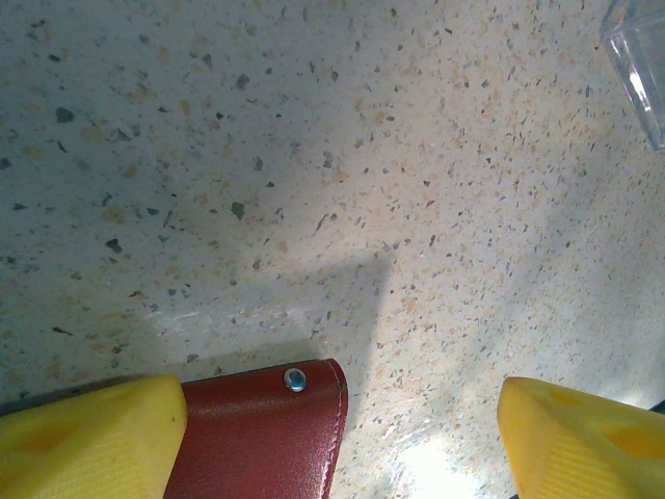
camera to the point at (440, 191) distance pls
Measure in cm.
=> 13.6
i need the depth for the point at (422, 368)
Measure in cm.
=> 16.6
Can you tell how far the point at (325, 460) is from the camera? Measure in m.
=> 0.126
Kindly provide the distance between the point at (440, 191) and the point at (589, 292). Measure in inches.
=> 6.5
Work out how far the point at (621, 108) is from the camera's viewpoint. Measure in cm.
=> 18.8
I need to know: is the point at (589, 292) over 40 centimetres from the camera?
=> No
